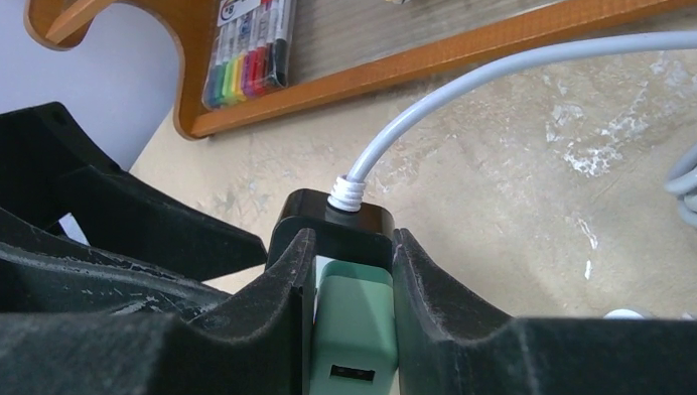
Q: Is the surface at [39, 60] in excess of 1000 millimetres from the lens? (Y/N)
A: N.
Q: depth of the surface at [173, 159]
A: Roughly 51.6 centimetres.
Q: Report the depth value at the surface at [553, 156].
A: Around 24.7 centimetres.
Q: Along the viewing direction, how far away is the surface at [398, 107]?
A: It's roughly 32.2 centimetres from the lens.
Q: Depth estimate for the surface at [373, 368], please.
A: 11.1 centimetres from the camera.
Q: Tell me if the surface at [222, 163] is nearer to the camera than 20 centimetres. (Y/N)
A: N.
